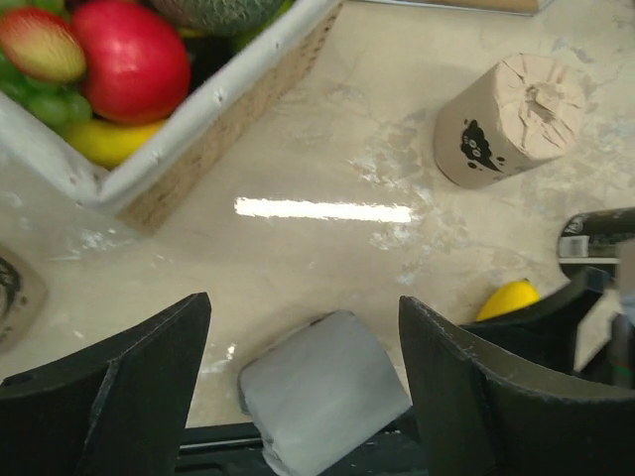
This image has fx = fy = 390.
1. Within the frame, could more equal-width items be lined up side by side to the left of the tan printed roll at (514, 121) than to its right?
Yes
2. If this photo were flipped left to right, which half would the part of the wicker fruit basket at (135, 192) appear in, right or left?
Right
